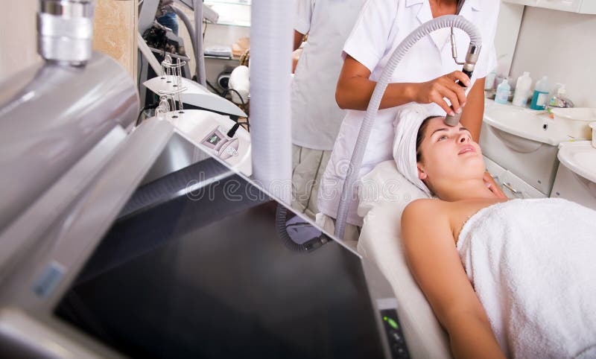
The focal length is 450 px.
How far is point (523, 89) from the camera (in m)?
2.777
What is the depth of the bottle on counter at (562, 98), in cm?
255.1
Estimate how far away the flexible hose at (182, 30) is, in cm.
177.3
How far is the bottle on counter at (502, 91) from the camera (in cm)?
285.2
